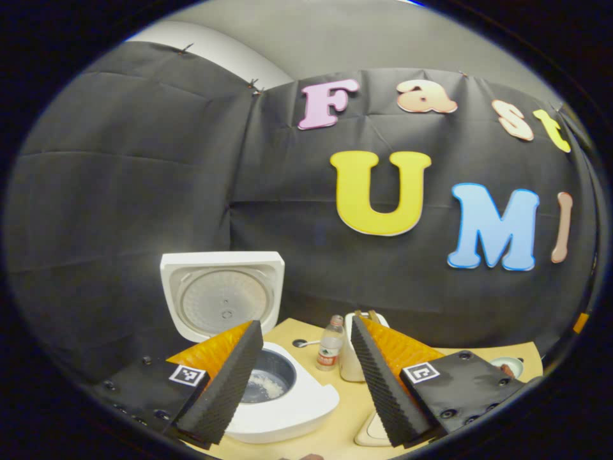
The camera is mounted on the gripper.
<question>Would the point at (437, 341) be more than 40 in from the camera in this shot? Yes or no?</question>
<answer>no</answer>
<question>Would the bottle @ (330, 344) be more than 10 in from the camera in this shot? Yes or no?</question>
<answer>yes</answer>
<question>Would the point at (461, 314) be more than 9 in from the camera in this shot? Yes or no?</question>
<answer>yes</answer>
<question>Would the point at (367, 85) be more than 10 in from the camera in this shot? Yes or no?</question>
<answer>yes</answer>
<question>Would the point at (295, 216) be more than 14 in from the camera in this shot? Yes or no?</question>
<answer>yes</answer>
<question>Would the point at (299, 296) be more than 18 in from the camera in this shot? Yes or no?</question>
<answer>yes</answer>
